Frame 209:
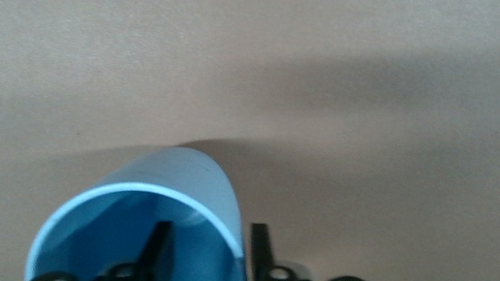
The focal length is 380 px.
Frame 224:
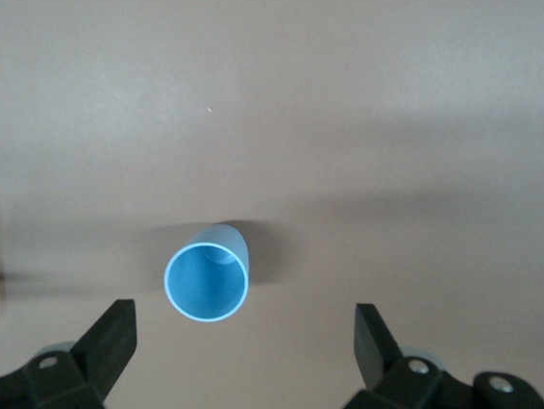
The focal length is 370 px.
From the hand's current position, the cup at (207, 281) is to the left.
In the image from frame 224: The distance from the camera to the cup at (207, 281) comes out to 421 mm.
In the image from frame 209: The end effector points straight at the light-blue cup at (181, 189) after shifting 9 mm to the left and 38 mm up.
